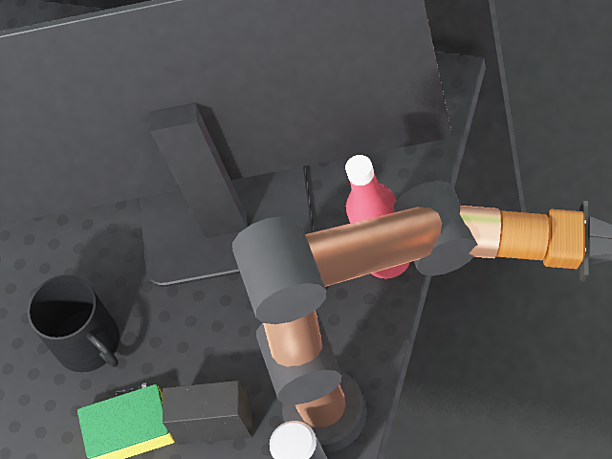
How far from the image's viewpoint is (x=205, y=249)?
2149mm

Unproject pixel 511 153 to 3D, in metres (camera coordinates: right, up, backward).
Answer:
(0.301, 0.112, -2.482)

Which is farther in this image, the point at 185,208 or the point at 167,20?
the point at 185,208

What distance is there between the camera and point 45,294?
2.076m

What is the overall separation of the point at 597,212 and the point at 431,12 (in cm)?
68.5

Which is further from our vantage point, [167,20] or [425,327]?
[425,327]

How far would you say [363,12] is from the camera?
1812mm

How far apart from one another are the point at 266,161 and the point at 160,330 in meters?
0.257

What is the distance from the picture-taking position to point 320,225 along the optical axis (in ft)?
7.040

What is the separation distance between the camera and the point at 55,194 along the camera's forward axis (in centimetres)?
207.2

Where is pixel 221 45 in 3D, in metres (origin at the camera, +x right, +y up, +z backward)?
(-0.092, 0.200, -1.835)

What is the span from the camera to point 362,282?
2098 millimetres

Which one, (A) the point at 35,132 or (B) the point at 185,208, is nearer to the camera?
(A) the point at 35,132

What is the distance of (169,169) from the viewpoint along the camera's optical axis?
2051 millimetres

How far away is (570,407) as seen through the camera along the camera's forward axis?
2611 millimetres

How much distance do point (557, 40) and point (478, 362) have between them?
613 millimetres

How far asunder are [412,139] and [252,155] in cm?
19.5
